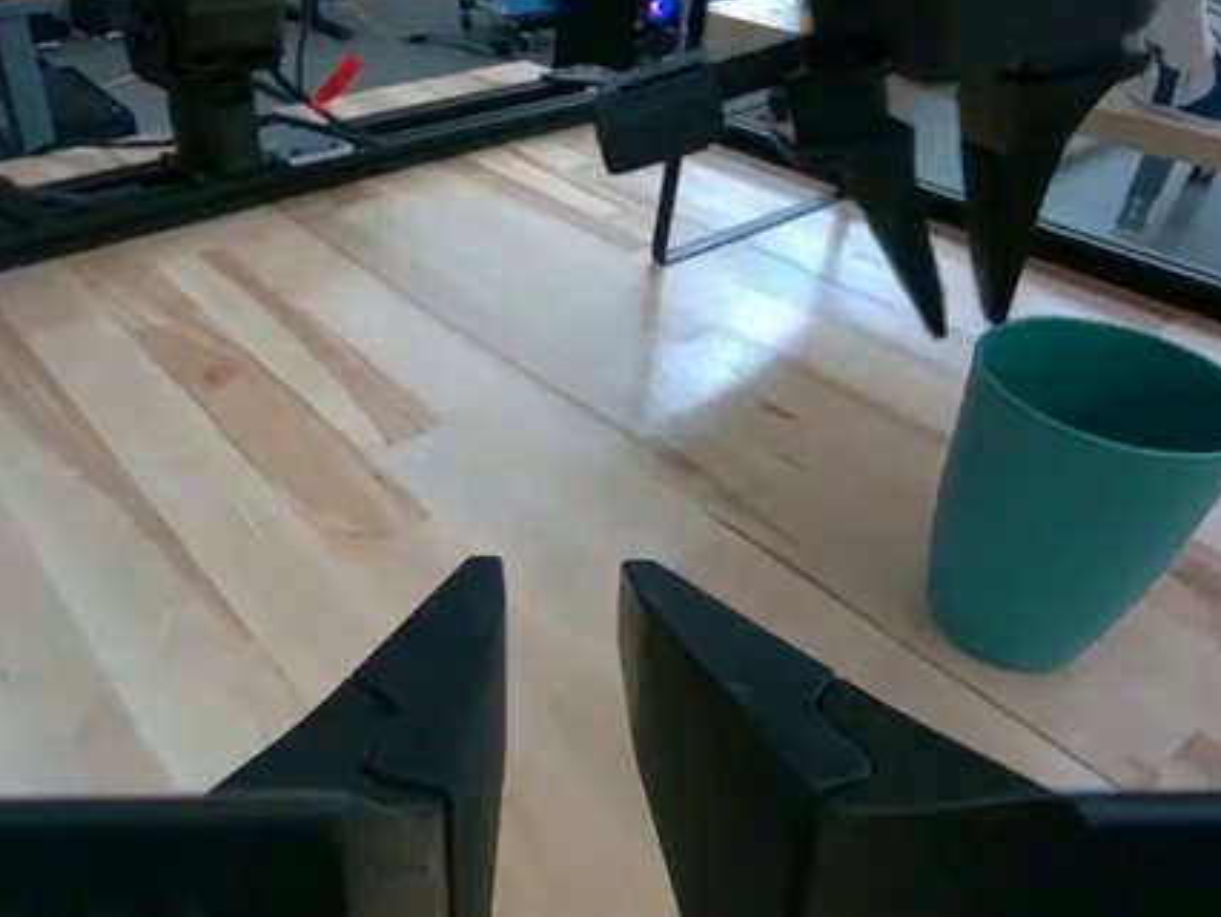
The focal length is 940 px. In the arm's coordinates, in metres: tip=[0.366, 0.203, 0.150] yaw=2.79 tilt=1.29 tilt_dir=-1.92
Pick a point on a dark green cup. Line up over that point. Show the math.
Dark green cup: pixel (1064, 437)
Going straight down, the gripper lands: below the picture
Offset right in the picture ≈ 0.145 m
Offset up in the picture ≈ 0.129 m
Picture right, in the arm's axes = (cos(yaw), sin(yaw)) = (cos(2.79), sin(2.79)) = (-0.939, 0.344)
Picture up, in the arm's axes = (-sin(yaw), cos(yaw)) = (-0.344, -0.939)
Move = offset right × picture right + offset up × picture up = 0.145 × (-0.939, 0.344) + 0.129 × (-0.344, -0.939) = (-0.181, -0.071) m
Target = tip + move = (0.366, 0.203) + (-0.181, -0.071) = (0.185, 0.132) m
Distance to move = √((-0.181)² + (-0.071)²) = 0.194 m
Lined up before moving (within 0.02 m)? 0.194 ≥ 0.02, so no
